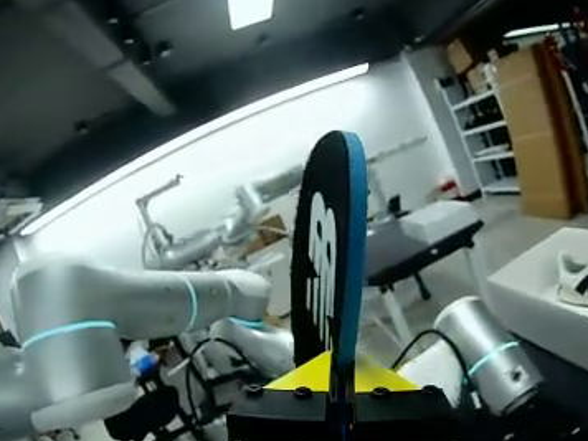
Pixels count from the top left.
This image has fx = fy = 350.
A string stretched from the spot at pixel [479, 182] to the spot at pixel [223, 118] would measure 3.892 m.
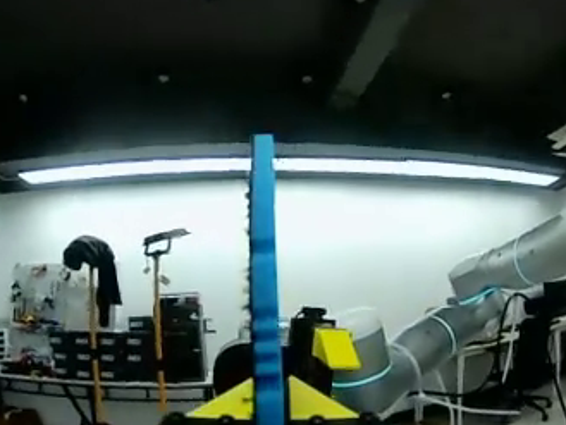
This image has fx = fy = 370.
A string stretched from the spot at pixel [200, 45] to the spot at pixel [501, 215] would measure 3.612 m.
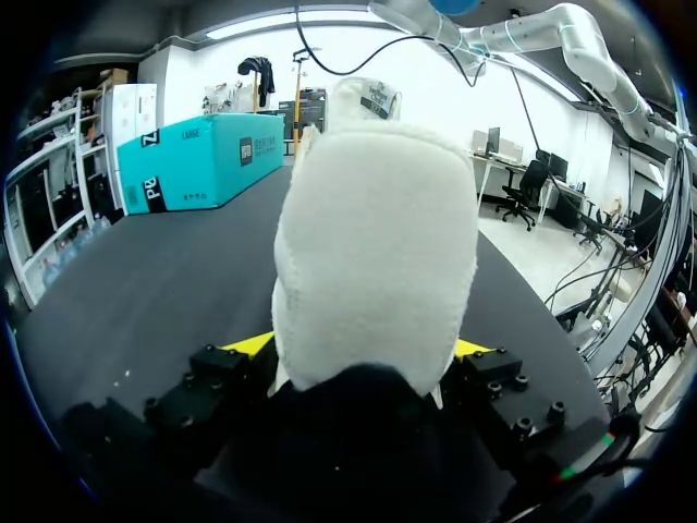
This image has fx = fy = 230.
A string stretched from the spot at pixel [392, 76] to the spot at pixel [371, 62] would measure 0.332 m.
